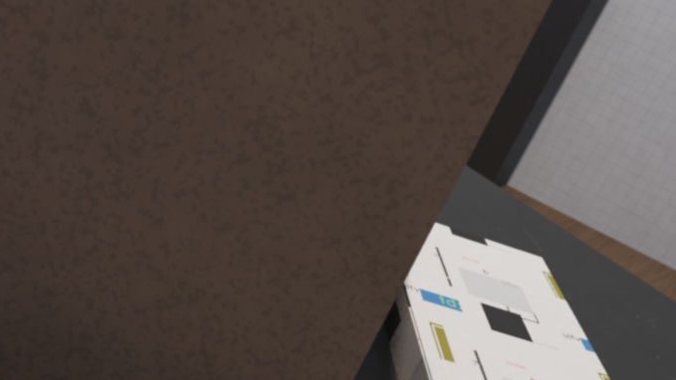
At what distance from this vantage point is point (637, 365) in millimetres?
577

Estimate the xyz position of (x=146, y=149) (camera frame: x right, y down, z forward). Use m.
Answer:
(-0.064, -0.014, 0.302)

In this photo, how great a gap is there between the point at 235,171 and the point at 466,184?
457 mm

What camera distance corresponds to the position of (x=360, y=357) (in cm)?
33.1

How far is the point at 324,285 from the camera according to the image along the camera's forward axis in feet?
1.049

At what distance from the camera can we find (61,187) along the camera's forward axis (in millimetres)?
310

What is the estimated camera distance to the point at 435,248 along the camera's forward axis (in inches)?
21.46

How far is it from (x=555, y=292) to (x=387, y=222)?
280mm

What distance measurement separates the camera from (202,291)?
32.3 cm

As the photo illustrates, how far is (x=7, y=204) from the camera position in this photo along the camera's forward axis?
1.029 ft

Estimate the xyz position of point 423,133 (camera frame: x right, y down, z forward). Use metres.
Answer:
(0.028, -0.018, 0.295)

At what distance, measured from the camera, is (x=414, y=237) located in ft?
1.017

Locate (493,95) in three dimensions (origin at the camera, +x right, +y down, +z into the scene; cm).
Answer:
(4.9, -3.0, 28.8)

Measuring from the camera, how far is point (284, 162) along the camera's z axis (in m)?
0.301

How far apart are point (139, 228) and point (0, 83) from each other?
2.64 inches

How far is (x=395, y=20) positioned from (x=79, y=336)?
16.6cm

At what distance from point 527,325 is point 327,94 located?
0.860 feet
